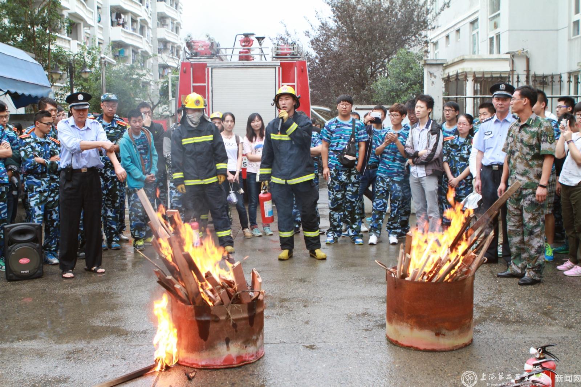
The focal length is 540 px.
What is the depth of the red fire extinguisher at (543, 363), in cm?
300.8
